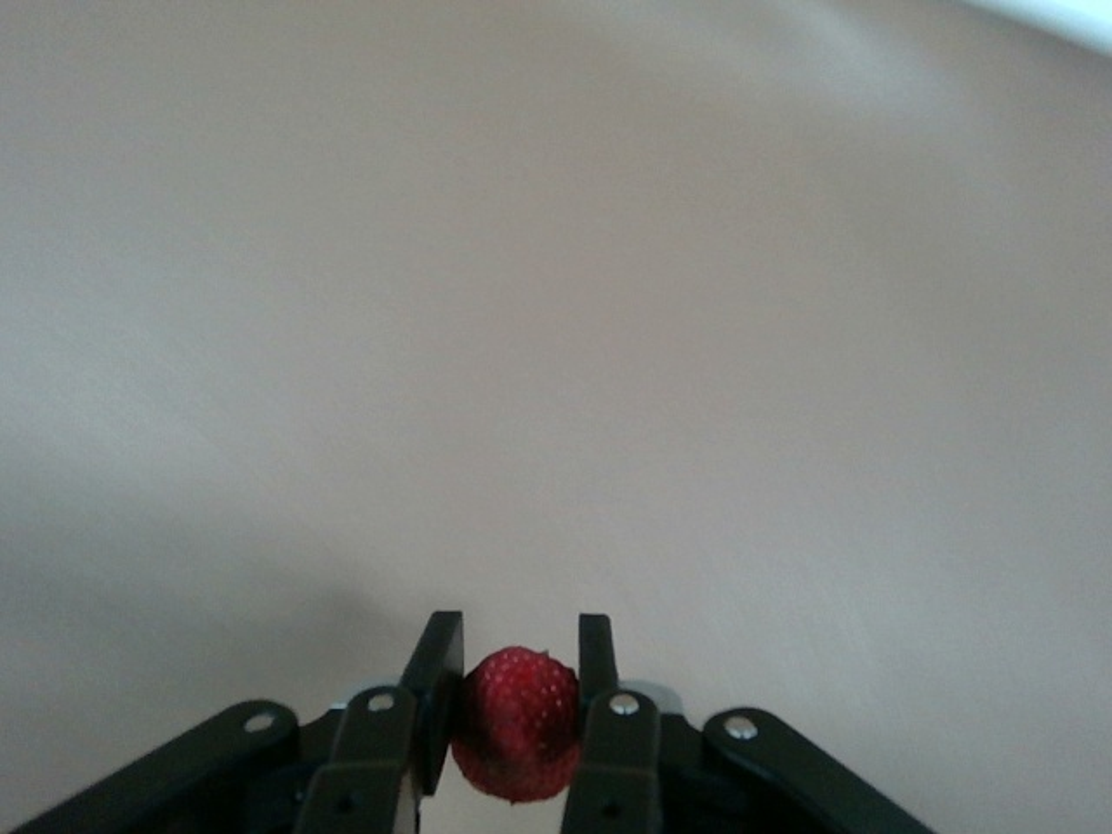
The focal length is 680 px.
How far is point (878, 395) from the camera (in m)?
0.282
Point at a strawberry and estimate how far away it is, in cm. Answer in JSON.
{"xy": [515, 739], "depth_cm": 13.2}
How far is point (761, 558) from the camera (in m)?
0.261
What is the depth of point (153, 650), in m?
0.226
